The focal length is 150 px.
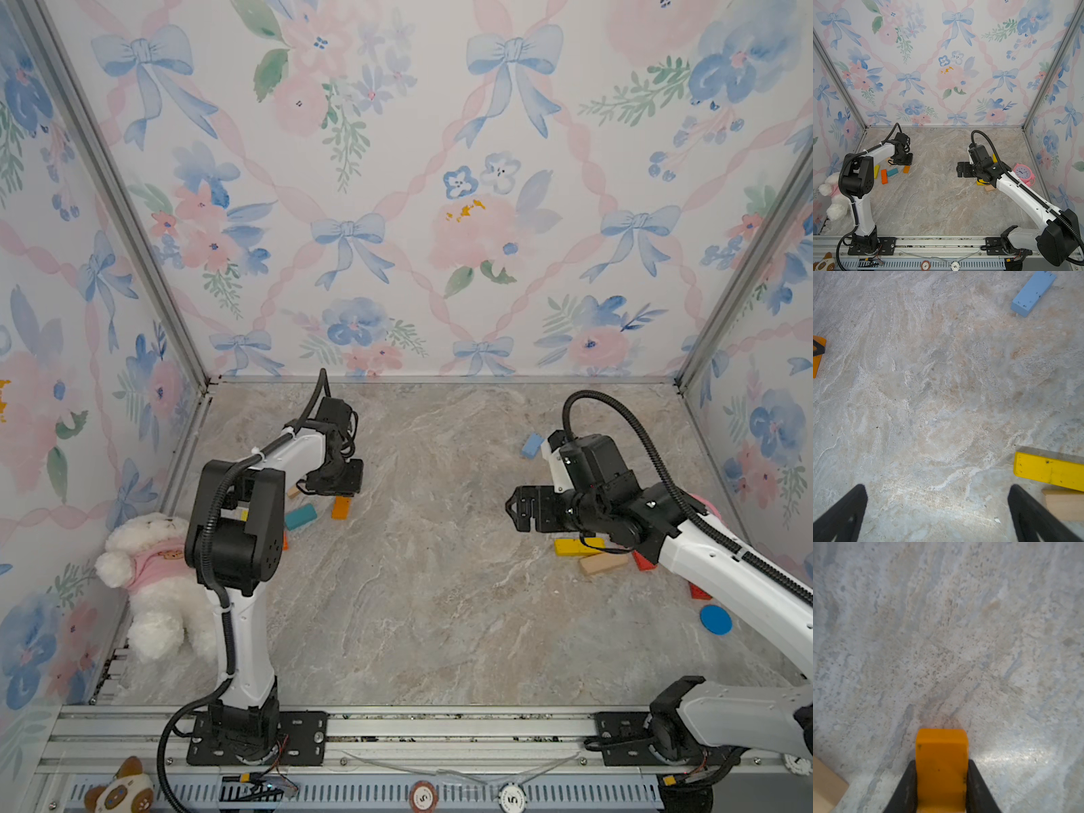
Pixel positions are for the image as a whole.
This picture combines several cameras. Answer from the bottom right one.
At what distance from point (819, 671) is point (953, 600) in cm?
8.3

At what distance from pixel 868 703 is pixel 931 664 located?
43mm

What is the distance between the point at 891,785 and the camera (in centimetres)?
9.6

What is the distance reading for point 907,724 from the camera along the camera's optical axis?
0.295 feet

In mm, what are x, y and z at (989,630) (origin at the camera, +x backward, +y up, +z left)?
(-83, 23, -22)

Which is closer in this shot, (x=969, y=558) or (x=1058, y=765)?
(x=969, y=558)

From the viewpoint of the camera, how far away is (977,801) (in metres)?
0.06

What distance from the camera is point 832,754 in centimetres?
9.1

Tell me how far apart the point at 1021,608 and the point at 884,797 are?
0.444ft

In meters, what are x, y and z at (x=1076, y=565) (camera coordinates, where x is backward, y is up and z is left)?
(-0.080, 0.053, -0.064)

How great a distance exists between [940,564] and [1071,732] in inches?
4.57

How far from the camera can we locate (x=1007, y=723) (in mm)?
92

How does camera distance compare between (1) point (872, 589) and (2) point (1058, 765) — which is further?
(2) point (1058, 765)

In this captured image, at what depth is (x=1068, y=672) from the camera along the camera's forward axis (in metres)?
0.09

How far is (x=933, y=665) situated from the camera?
85 millimetres

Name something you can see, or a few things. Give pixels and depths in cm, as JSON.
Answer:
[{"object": "orange painted wooden block", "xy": [942, 767], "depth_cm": 7.8}]

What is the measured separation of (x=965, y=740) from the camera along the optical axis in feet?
0.26
